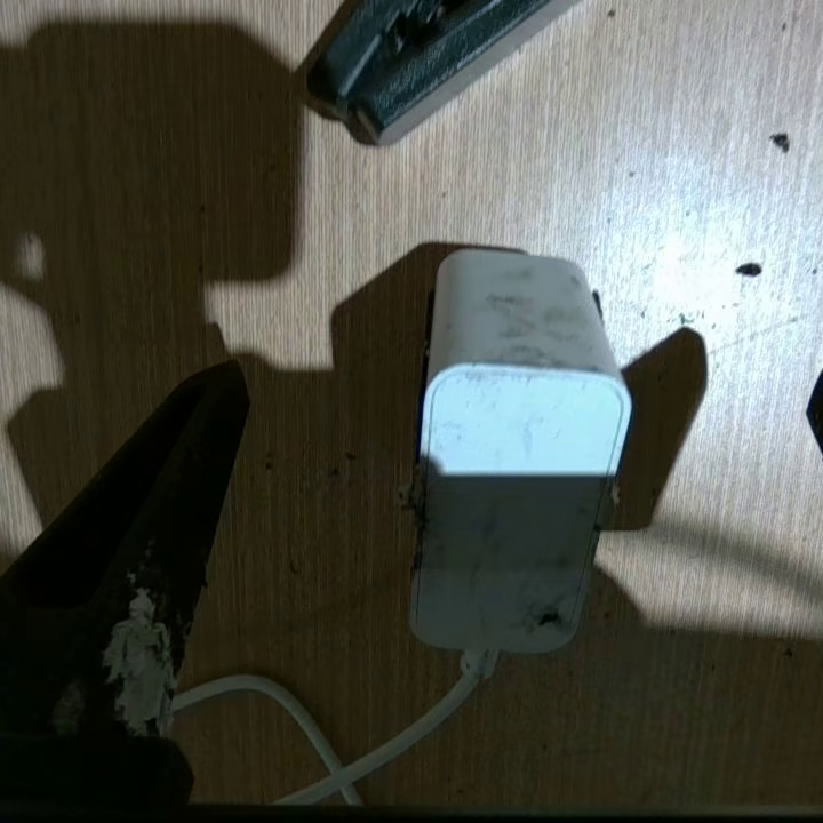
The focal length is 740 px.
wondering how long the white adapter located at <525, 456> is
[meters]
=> 0.066 m
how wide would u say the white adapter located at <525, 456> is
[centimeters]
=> 2.8 cm
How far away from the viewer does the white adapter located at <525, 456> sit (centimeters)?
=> 10.3 cm
